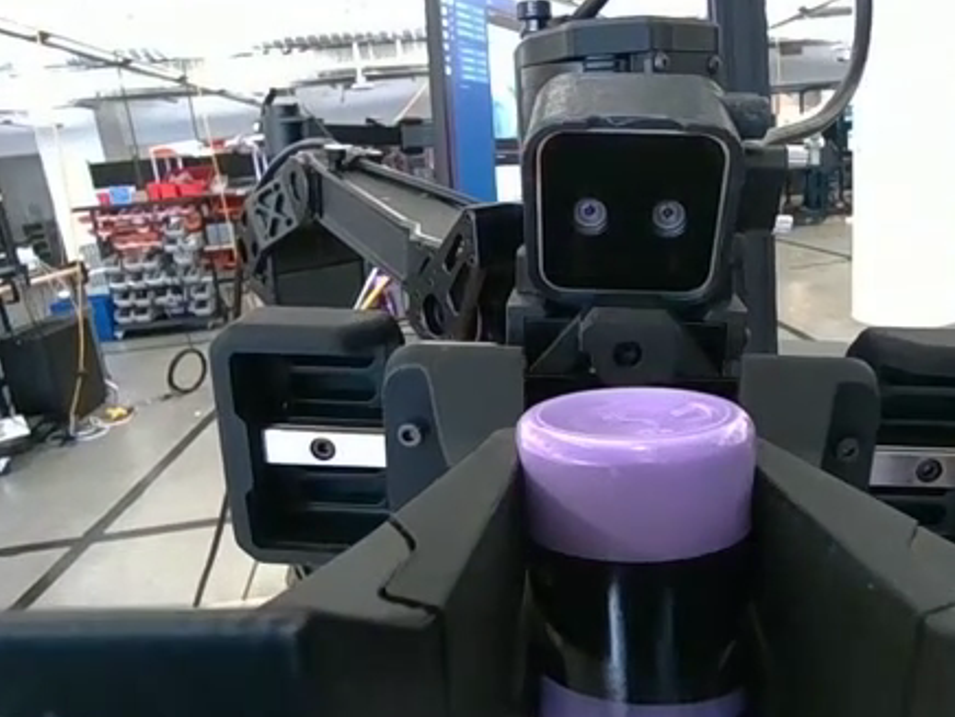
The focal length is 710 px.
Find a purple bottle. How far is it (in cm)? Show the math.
Location: (636, 454)
Edges: (531, 558), (748, 558)
Span in pixels = 748 - 531 = 217 px
True span ≈ 2.8 cm
Distance = focal length * true span / span in pixels = 710 * 2.8 / 217 = 9.2 cm
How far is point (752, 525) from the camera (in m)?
0.093
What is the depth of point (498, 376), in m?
0.147
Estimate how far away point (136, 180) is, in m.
5.231
